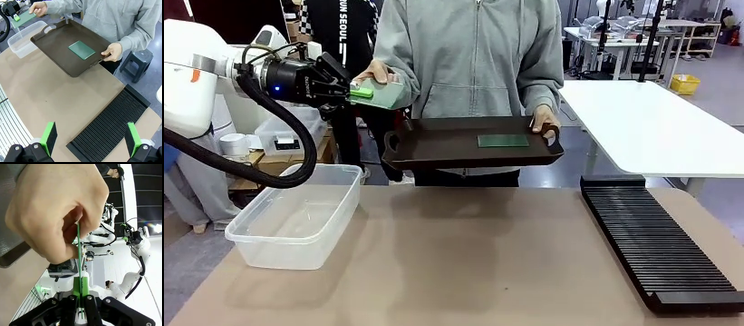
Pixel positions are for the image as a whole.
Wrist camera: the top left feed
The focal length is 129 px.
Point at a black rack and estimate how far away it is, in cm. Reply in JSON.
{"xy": [112, 126], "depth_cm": 64.8}
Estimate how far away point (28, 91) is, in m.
0.734
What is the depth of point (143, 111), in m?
0.684
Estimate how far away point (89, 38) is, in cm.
68.5
